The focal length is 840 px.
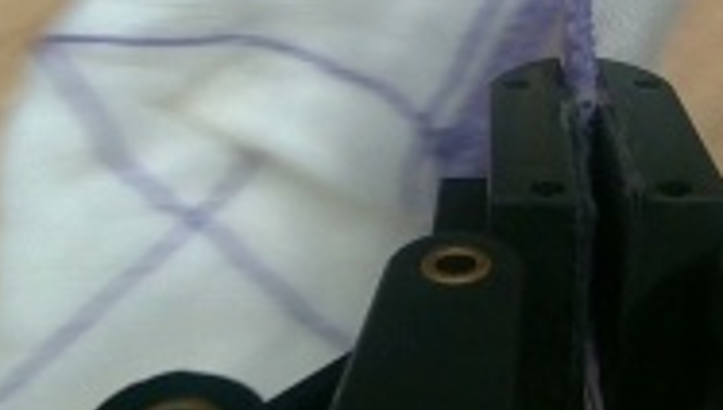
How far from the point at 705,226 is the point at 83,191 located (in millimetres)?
140

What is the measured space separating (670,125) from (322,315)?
0.090m

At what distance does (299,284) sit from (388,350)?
104mm

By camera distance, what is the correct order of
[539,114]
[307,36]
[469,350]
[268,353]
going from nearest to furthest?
1. [469,350]
2. [539,114]
3. [268,353]
4. [307,36]

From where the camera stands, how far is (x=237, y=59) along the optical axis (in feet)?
0.605

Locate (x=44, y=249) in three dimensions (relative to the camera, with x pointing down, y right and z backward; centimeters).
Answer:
(0.8, -6.2, -18.0)

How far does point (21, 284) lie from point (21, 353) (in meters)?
0.014

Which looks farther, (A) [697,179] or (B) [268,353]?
(B) [268,353]

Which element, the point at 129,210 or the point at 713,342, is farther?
the point at 129,210

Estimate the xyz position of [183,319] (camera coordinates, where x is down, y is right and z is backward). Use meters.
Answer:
(0.021, -0.032, -0.168)

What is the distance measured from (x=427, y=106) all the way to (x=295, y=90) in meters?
0.028

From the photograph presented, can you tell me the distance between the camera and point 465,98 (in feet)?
0.557

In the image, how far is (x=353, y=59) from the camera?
0.178 m

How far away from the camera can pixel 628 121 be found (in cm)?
8.9

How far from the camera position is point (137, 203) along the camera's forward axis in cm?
17.9

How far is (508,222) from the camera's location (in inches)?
3.06

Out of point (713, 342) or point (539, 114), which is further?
point (539, 114)

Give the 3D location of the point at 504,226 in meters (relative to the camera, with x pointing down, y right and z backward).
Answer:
(0.002, 0.013, -0.078)

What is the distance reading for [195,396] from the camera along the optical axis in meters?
0.065

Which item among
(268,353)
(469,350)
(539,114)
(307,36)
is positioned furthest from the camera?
(307,36)

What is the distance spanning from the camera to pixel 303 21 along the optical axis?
18.4 centimetres

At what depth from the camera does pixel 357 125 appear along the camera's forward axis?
173 millimetres

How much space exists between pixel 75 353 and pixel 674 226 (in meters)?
0.129
